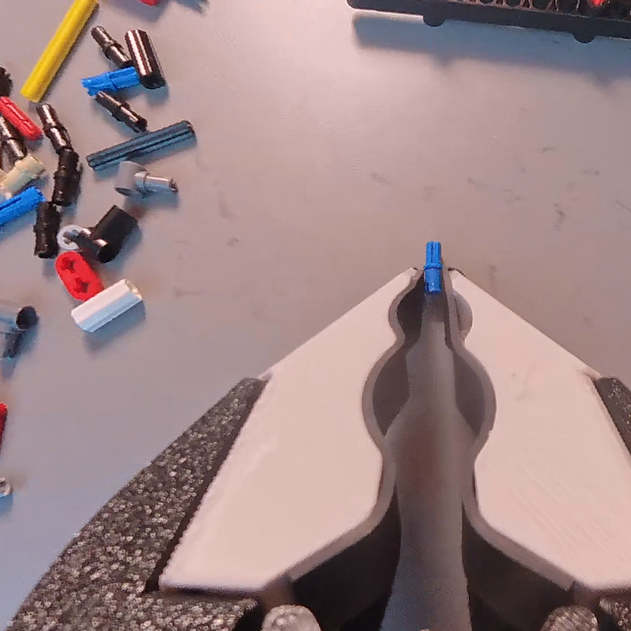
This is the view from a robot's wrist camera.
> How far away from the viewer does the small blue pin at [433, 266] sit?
5.8in, roughly.
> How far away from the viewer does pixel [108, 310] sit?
6.5in, roughly.
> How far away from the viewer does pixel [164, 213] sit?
6.9in, roughly.
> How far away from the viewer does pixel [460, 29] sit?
6.7in, roughly.
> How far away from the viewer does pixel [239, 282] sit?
6.5in, roughly.
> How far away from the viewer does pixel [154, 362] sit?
6.5in, roughly.
